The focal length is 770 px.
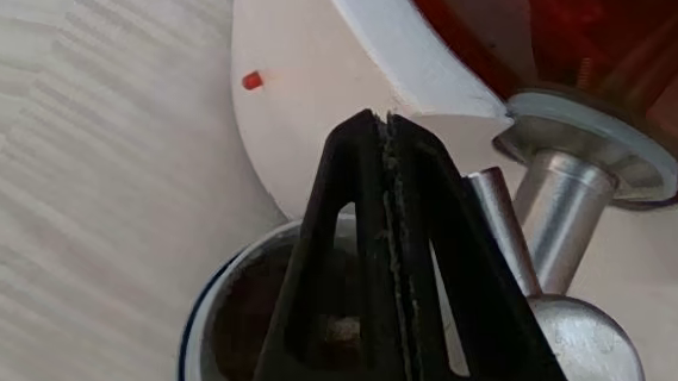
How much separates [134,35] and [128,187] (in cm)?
7.4

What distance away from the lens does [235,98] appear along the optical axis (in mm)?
328

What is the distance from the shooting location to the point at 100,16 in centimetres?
36.2

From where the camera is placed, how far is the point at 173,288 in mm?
350

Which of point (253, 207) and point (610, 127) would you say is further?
point (253, 207)

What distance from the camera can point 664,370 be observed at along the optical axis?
1.278ft

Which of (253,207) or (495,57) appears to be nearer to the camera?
(495,57)

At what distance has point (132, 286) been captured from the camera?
0.348m

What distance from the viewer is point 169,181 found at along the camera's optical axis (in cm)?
35.2

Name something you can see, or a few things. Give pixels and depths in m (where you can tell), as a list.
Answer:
- cup [209,339]
- steel dispenser tap [558,211]: 0.138 m

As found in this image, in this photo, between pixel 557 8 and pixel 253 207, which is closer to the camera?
pixel 557 8

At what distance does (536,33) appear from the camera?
0.411ft

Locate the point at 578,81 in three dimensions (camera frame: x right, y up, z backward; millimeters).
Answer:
(40, 18, -128)

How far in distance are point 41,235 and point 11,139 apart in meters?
0.047

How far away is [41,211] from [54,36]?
84 millimetres

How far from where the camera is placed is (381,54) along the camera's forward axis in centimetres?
13.7

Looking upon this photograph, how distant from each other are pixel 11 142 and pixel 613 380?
1.037 ft

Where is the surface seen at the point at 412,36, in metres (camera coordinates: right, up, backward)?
(0.013, 0.028, -0.139)
